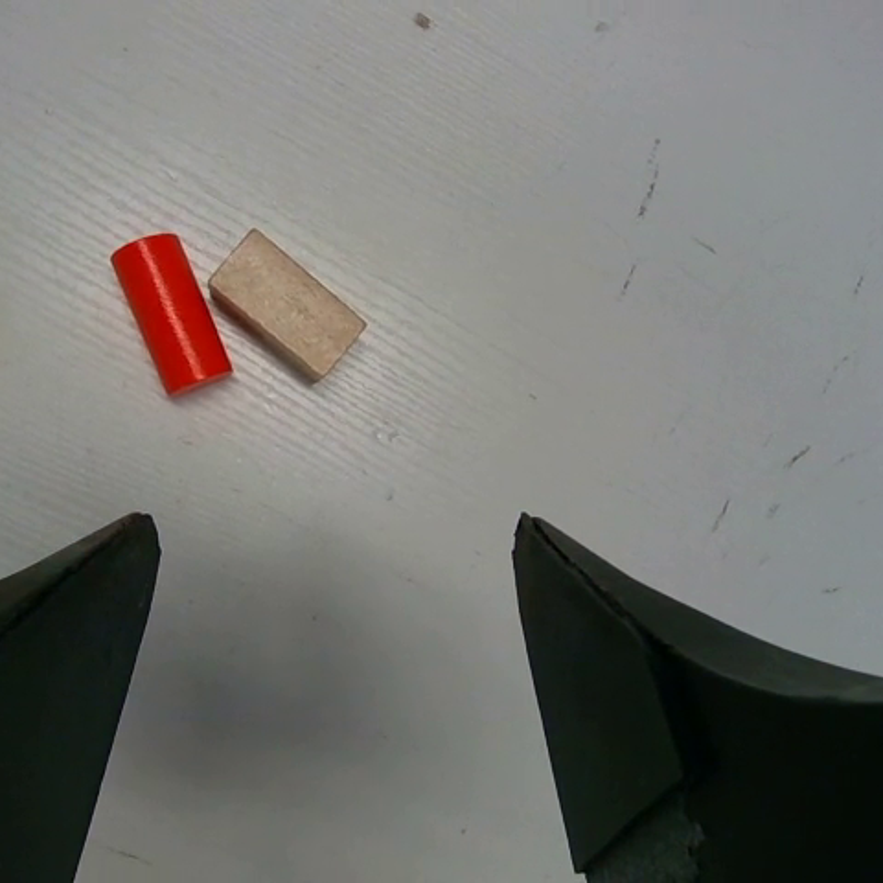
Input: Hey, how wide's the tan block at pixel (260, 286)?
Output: 2.6cm
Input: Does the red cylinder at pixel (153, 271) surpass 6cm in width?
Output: no
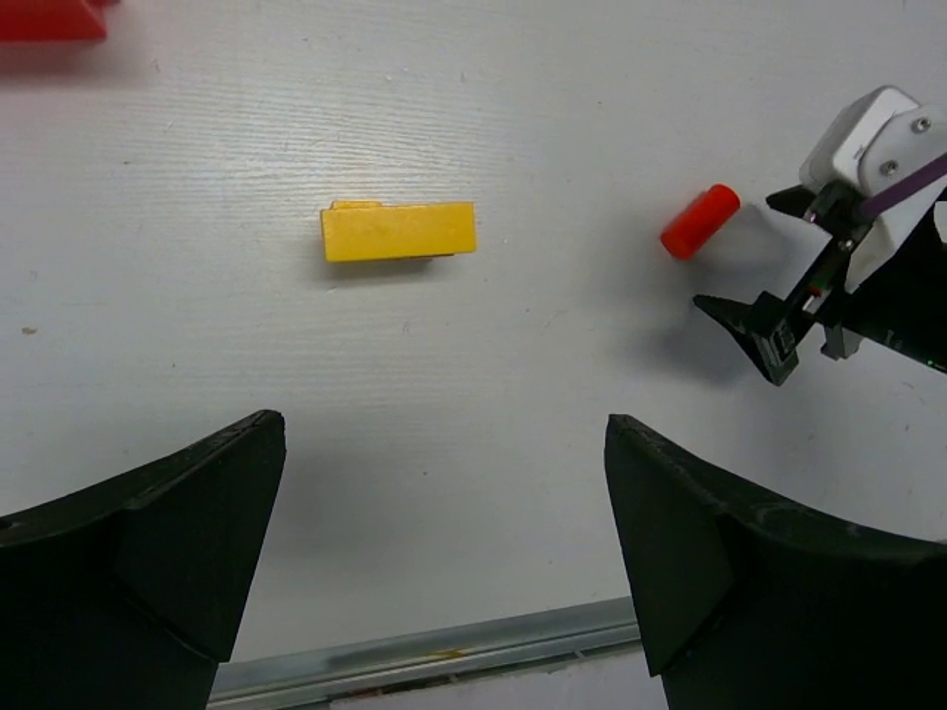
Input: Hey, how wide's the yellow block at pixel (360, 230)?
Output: 2.5cm
